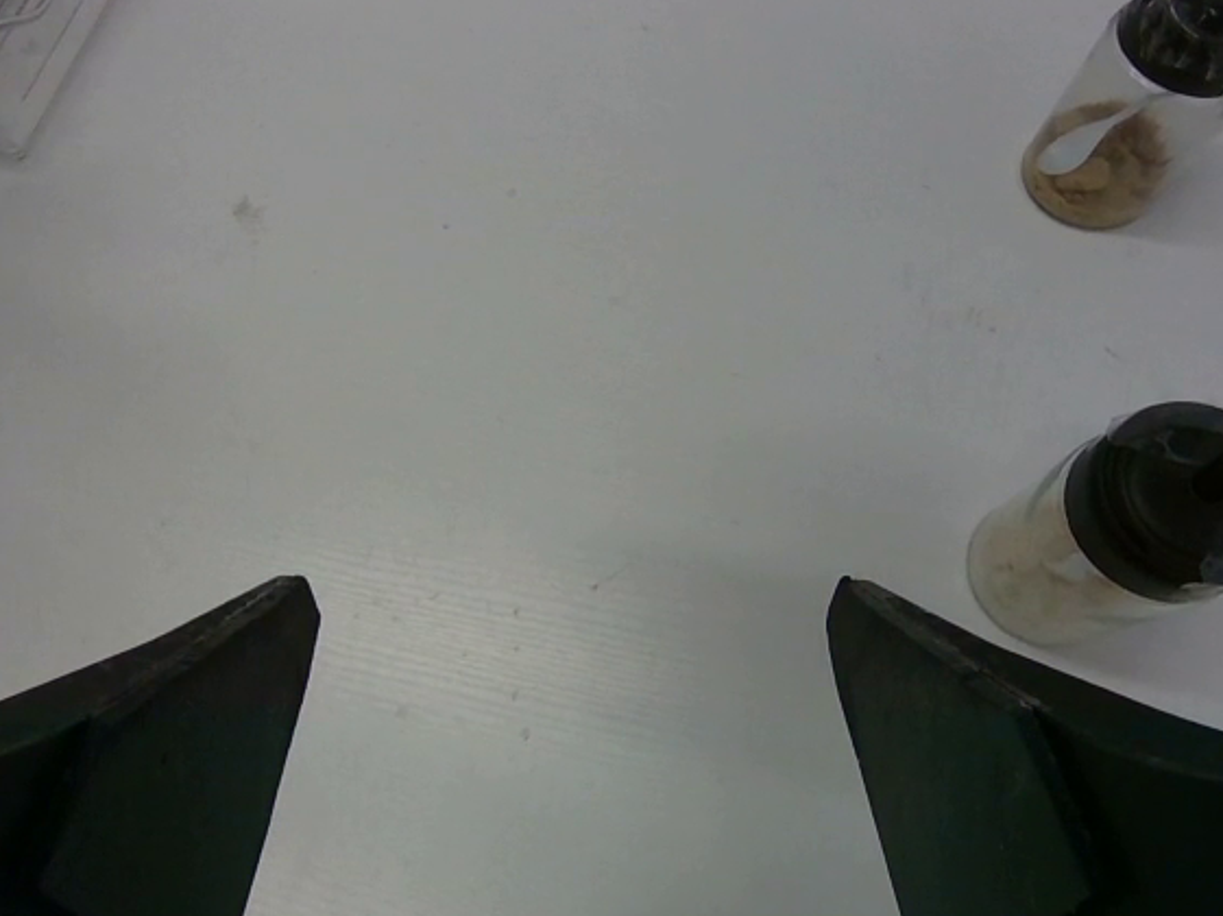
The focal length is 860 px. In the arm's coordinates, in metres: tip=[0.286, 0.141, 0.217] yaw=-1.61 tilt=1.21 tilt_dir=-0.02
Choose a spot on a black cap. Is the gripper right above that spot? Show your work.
Black cap: at (1147, 531)
Going straight down, the gripper lands at: (598, 710)
Offset right in the picture ~ 0.171 m
Offset up in the picture ~ 0.043 m
Picture right, in the arm's axes = (cos(yaw), sin(yaw)) = (cos(-1.61), sin(-1.61)) = (-0.039, -0.999)
Picture up, in the arm's axes = (-sin(yaw), cos(yaw)) = (0.999, -0.039)
Move = offset right * picture right + offset up * picture up = 0.171 * (-0.039, -0.999) + 0.043 * (0.999, -0.039) = (0.036, -0.173) m
Goal = tip + move = (0.286, 0.141) + (0.036, -0.173) = (0.322, -0.032) m
Length of the move = sqrt(0.036**2 + (-0.173)**2) = 0.177 m
Lined up (within 0.02 m)? 0.177 >= 0.02, so no
